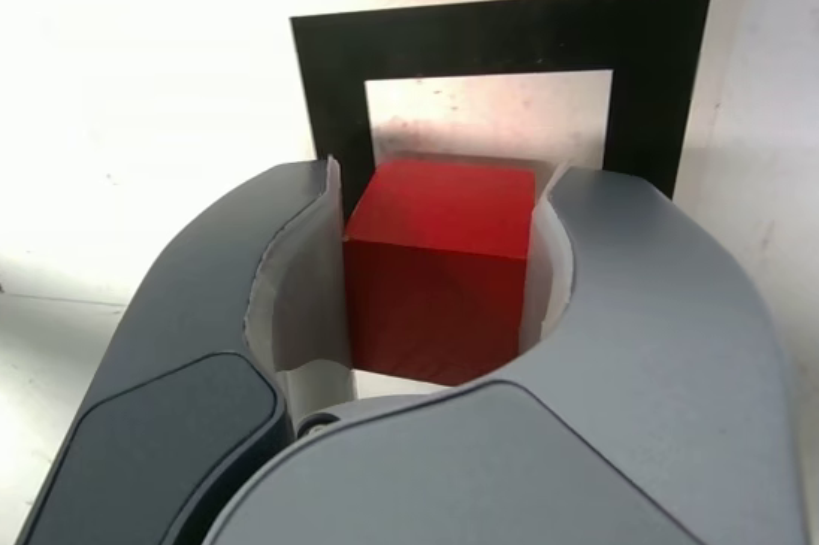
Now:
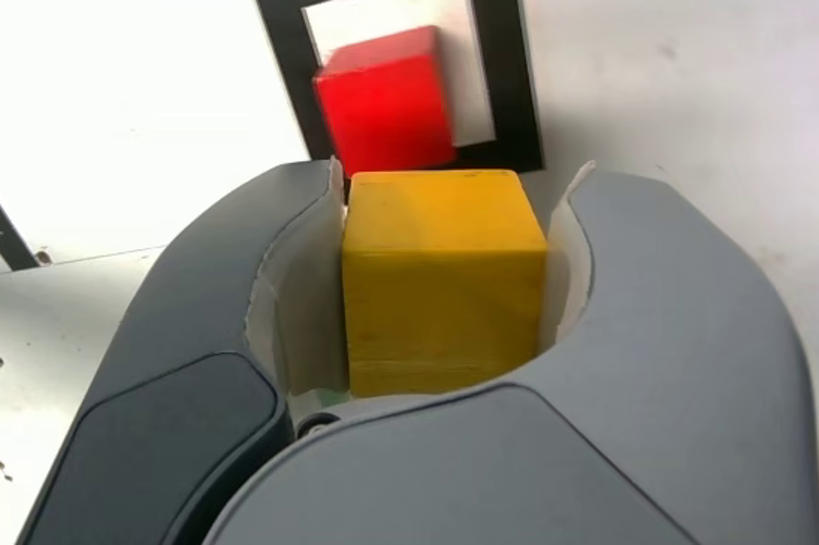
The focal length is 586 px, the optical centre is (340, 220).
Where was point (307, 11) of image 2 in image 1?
[368, 85]
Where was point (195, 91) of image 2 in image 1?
[197, 150]
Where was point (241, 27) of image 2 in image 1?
[271, 86]
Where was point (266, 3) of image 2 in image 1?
[309, 62]
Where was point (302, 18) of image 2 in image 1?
[363, 94]
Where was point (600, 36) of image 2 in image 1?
[782, 205]
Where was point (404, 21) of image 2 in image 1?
[503, 127]
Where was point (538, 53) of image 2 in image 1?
[684, 206]
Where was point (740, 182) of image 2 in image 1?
out of view
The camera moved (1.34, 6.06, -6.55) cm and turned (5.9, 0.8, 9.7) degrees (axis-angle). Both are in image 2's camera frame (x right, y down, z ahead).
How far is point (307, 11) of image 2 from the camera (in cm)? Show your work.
Same point in image 1: (368, 85)
Lens distortion: small
Corrected for the turn = (368, 85) rotated by (-5.9, -0.8, -9.7) degrees = (342, 145)
Disparity in y = 145 - 11 = 134 px
Pixels from centre = 145 - 220 = -75 px
Depth = (focal length × move down - pixels from centre × move ahead) / disparity = (586 × 6.06 - (-75) × (-6.55)) / 134 = (3551.16 - 491.25) / 134 = 3059.91 / 134 = 22.8 cm
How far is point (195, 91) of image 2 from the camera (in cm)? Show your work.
Same point in image 1: (197, 150)
Lens distortion: small
Corrected for the turn = (197, 150) rotated by (-5.9, -0.8, -9.7) degrees = (184, 236)
Disparity in y = 236 - 91 = 145 px
Pixels from centre = 236 - 220 = 16 px
Depth = (focal length × move down - pixels from centre × move ahead) / disparity = (586 × 6.06 - 16 × (-6.55)) / 145 = (3551.16 - (-104.8)) / 145 = 3655.96 / 145 = 25.2 cm
